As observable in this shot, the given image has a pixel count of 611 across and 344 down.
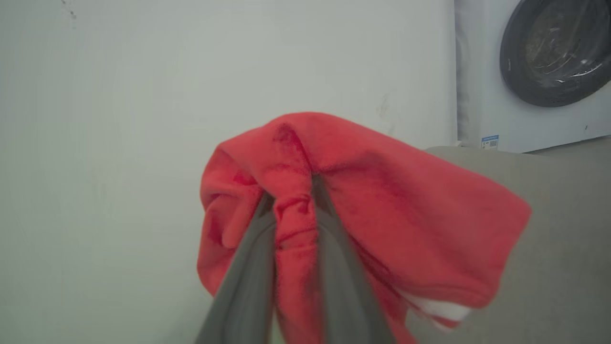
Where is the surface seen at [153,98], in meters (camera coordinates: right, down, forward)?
(-0.255, -0.112, 0.390)

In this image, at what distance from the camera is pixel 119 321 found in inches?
16.12

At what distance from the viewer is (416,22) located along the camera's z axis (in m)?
0.712

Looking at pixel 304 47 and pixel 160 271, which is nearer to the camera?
pixel 160 271

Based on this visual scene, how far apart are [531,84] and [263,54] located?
3.074ft

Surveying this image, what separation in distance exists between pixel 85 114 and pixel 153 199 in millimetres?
169

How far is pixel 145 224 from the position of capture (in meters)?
0.411

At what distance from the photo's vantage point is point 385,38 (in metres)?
0.654

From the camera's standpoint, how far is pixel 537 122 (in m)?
0.868

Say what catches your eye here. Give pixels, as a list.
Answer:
- dark round door (553,52)

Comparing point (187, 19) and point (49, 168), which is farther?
point (187, 19)

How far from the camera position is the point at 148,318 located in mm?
436

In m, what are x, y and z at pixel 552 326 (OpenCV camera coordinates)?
(0.262, 0.171, 0.225)

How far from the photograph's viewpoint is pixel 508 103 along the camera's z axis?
865 mm

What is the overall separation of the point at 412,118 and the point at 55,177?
87.2 cm

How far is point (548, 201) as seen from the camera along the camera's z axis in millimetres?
377

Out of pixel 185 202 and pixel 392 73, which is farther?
pixel 392 73

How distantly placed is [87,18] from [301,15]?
1.252 feet
